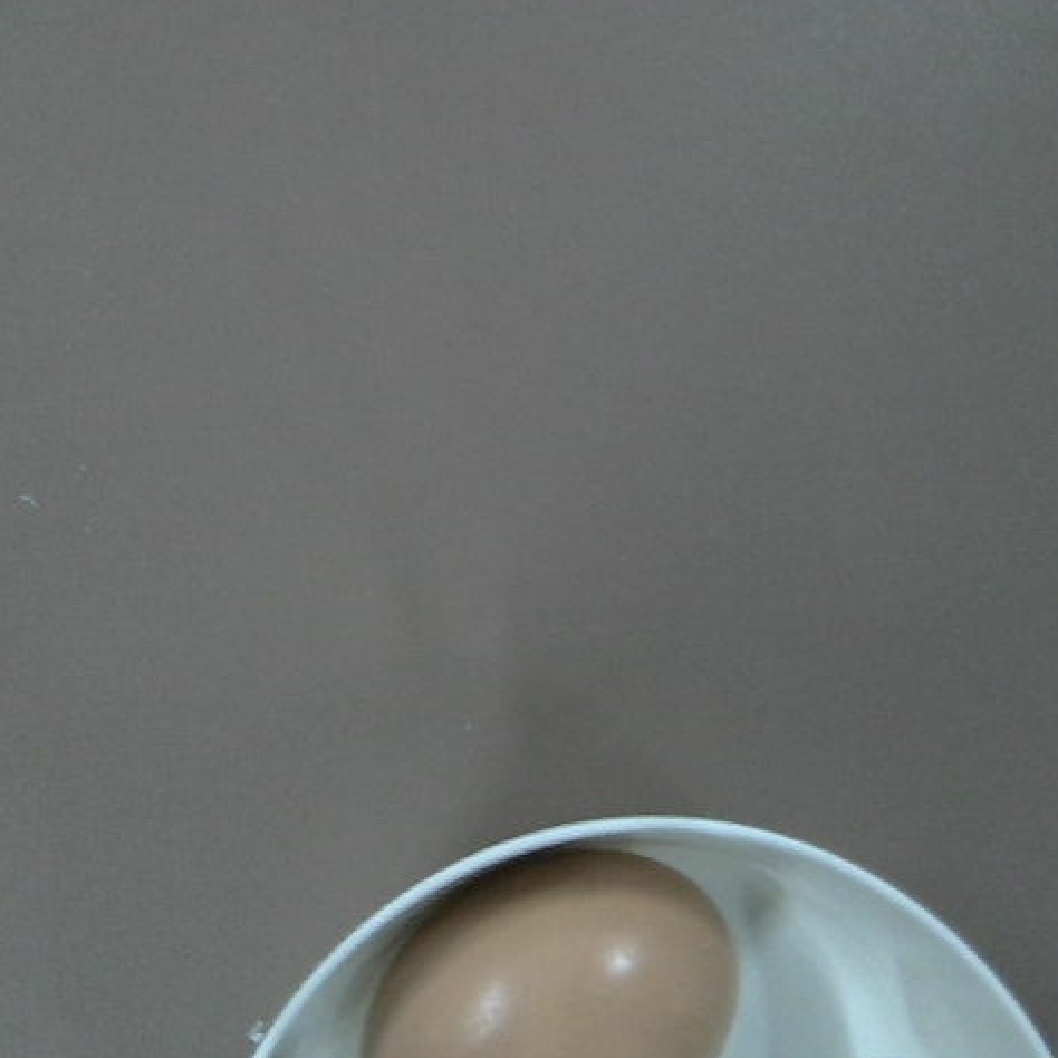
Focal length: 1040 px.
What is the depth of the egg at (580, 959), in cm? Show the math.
Real size ≈ 5.3 cm
Opposite edges: (396, 959), (735, 959)
Size in the image = 735 - 396 = 339 px
Depth = focal length * real size / size in the image = 1040 * 5.3 / 339 = 16.3 cm
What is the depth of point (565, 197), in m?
0.200
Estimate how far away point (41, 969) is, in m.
0.185
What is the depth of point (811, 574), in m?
0.195
